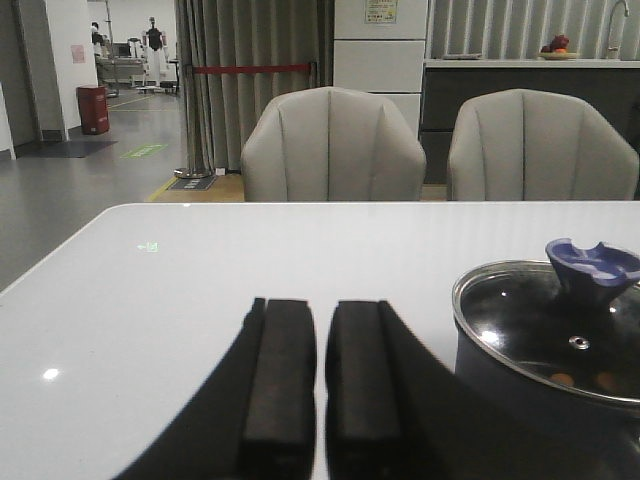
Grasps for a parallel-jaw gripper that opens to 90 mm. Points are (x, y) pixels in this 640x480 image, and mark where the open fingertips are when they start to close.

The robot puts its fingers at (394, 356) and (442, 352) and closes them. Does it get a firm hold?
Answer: No

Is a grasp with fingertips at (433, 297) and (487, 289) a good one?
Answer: Yes

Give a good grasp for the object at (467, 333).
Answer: [[437, 318], [479, 313]]

